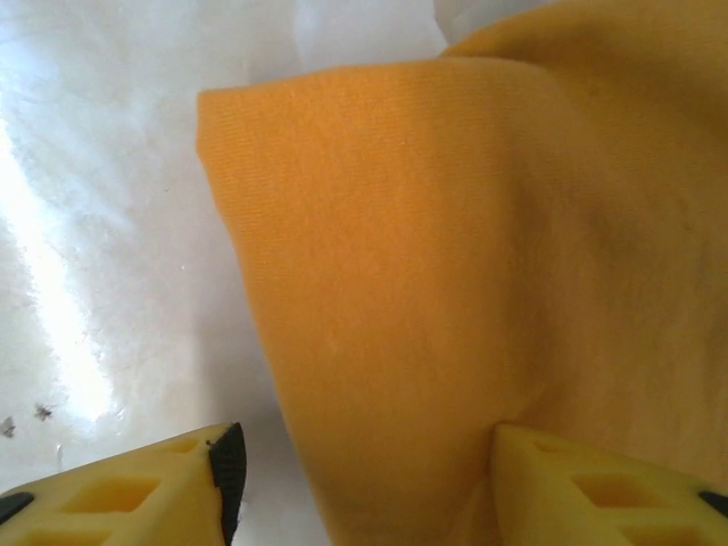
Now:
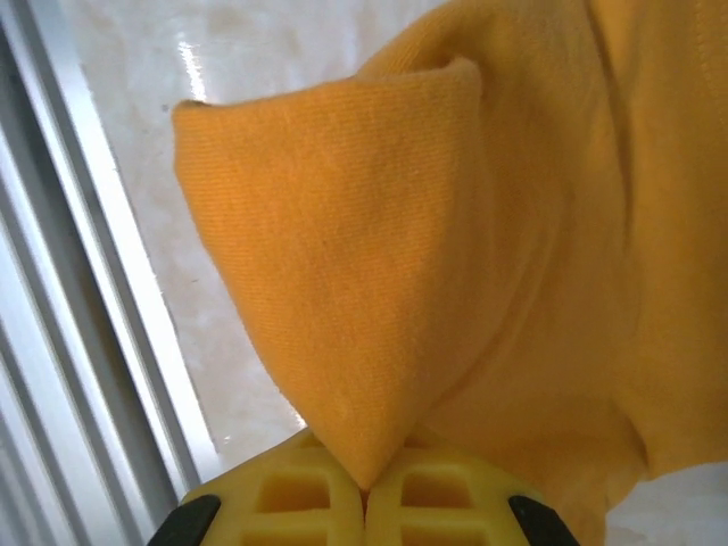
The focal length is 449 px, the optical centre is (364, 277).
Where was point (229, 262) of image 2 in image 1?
moved
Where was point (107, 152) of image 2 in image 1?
out of view
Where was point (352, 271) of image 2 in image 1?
moved
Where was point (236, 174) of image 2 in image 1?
moved
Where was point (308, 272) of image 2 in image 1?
moved
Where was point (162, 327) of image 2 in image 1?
out of view
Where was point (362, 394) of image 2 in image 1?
moved
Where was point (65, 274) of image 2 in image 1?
out of view
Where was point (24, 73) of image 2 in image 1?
out of view
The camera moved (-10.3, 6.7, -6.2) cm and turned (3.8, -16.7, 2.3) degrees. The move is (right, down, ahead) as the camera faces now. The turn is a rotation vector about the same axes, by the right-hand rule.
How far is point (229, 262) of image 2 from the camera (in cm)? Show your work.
Match in image 1: it moved, so can't triangulate
Estimated depth ≈ 6.2 cm
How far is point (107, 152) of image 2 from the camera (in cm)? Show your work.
Match in image 1: out of view, so can't triangulate
Estimated depth ≈ 19.1 cm
